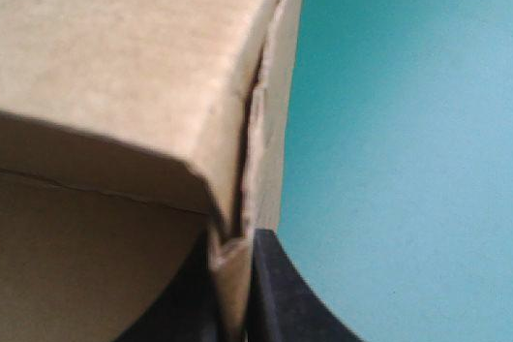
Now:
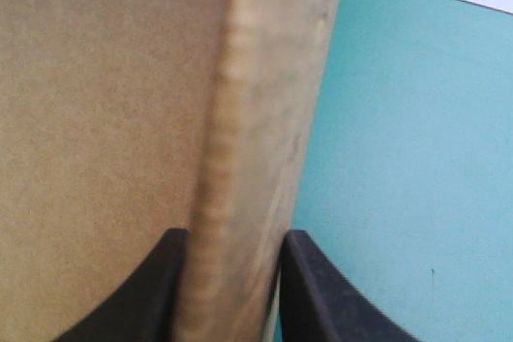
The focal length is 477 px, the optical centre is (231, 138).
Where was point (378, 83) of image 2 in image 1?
[504, 74]
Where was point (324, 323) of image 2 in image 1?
on the gripper
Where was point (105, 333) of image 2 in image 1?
on the gripper
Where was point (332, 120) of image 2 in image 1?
[447, 103]
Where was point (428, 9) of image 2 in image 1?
out of view
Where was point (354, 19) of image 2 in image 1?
[474, 7]
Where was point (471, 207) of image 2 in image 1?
out of view
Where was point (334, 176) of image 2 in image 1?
[449, 164]
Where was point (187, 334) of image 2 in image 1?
moved
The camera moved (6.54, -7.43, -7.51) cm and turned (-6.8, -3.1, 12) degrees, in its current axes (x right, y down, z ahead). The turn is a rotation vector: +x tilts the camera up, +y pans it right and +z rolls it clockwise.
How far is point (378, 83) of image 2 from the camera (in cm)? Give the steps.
In image 1: (504, 74)
Lens distortion: small
Without the rotation = (504, 74) rotated by (6.8, 3.1, -12) degrees = (522, -50)
Parallax in x = 522 - 378 = 144 px
Pixels from centre = 522 - 231 = 291 px
Depth = (focal length * move right - pixels from centre * move ahead) / parallax = (477 * 6.54 - 291 * (-7.51)) / 144 = (3119.58 - (-2185.41)) / 144 = 5304.99 / 144 = 36.8 cm
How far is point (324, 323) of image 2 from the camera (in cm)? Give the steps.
In image 1: it moves with the camera, so can't triangulate
Depth by eye: about 7.9 cm
